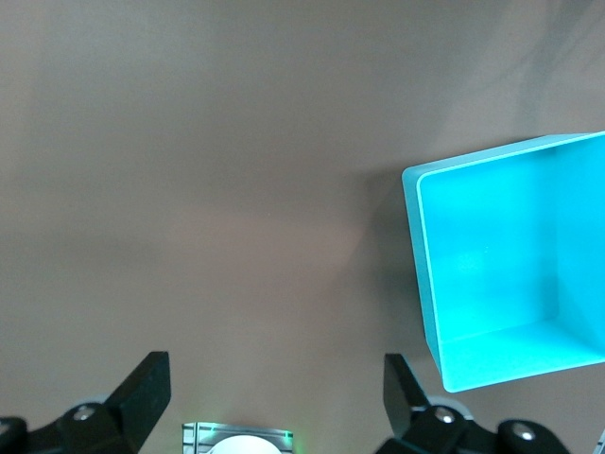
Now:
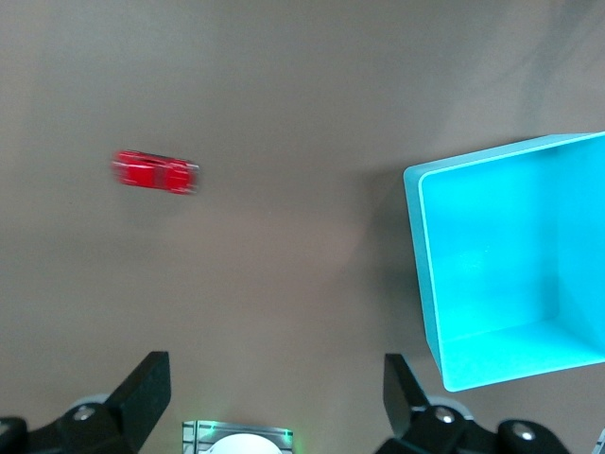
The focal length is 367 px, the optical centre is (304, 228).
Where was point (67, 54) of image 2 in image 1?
[66, 56]
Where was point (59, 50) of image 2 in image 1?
[58, 53]
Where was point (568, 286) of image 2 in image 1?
[568, 286]
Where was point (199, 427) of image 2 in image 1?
[200, 428]
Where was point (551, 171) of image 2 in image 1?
[550, 171]
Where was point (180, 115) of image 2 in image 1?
[178, 117]
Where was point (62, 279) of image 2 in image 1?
[62, 281]
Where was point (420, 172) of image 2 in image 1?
[418, 173]
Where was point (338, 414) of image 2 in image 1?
[338, 415]
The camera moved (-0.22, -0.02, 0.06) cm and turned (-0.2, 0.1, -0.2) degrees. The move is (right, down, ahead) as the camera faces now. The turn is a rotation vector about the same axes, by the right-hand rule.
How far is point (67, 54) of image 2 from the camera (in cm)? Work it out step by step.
In image 1: (66, 56)
Lens distortion: small
With the camera's turn undone = (66, 56) rotated by (0.2, -0.1, 0.2) degrees = (65, 53)
Parallax in x = 65 - 67 = -2 px, too small to triangulate
Estimated depth ≈ 46.5 cm
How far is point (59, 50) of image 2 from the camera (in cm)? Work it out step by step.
In image 1: (58, 53)
Lens distortion: small
With the camera's turn undone = (58, 53) rotated by (0.2, -0.1, 0.2) degrees = (57, 50)
Parallax in x = 57 - 59 = -2 px, too small to triangulate
Estimated depth ≈ 46.4 cm
